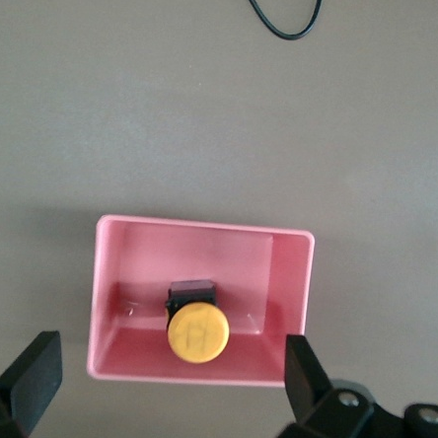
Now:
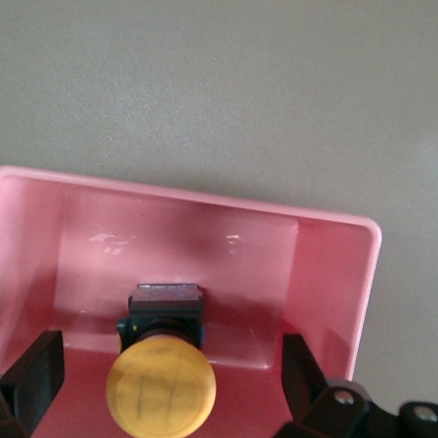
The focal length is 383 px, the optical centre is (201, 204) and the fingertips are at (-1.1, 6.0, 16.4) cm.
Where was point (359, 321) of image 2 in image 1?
[305, 296]
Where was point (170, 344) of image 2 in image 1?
[202, 306]
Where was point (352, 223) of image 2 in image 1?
[298, 235]
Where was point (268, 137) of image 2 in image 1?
[250, 182]
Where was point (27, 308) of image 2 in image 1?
[110, 300]
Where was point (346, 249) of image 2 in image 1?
[298, 251]
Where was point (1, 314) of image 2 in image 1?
[102, 302]
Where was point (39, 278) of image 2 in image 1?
[114, 282]
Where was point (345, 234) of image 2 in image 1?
[297, 241]
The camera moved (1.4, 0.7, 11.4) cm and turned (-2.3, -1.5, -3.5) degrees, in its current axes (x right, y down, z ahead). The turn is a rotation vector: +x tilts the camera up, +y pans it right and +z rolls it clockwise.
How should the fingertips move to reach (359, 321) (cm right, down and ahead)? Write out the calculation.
In image 1: (305, 296)
Lens distortion: small
Without the rotation = (305, 296) rotated by (2.3, 1.5, 3.5) degrees = (309, 287)
Parallax in x = 309 − 359 = -50 px
Pixels from centre = 309 − 201 = 108 px
Depth = (focal length × move right − pixels from centre × move ahead) ÷ parallax = (383 × 1.4 − 108 × 11.4) ÷ (-50) = (536.2 − 1231.2) ÷ (-50) = -695 ÷ (-50) = 13.9 cm
Right of the camera = (x − centre x) × depth ÷ focal length = (359 − 201) × 13.9 ÷ 383 = 5.7 cm
Down from the camera = (y − centre y) × depth ÷ focal length = (321 − 204) × 13.9 ÷ 383 = 4.2 cm
From the fingertips = (right, down, depth) − fingertips = (5.7, 4.2, 13.9) − (-1.1, 6.0, 16.4) = (6.8, -1.8, -2.5) cm
Is that point where the fingertips would close? no
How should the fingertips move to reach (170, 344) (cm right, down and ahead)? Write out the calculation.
In image 1: (202, 306)
Lens distortion: small
Without the rotation = (202, 306) rotated by (2.3, 1.5, 3.5) degrees = (206, 290)
Parallax in y = 290 − 344 = -54 px
Pixels from centre = 290 − 204 = 86 px
Depth = (focal length × move down − pixels from centre × move ahead) ÷ parallax = (383 × 0.7 − 86 × 11.4) ÷ (-54) = (268.1 − 980.4) ÷ (-54) = -712.3 ÷ (-54) = 13.2 cm
Right of the camera = (x − centre x) × depth ÷ focal length = (170 − 201) × 13.2 ÷ 383 = -1.1 cm
Down from the camera = (y − centre y) × depth ÷ focal length = (344 − 204) × 13.2 ÷ 383 = 4.8 cm
From the fingertips = (right, down, depth) − fingertips = (-1.1, 4.8, 13.2) − (-1.1, 6.0, 16.4) = (0.0, -1.2, -3.2) cm
Is that point where the fingertips would close? maybe
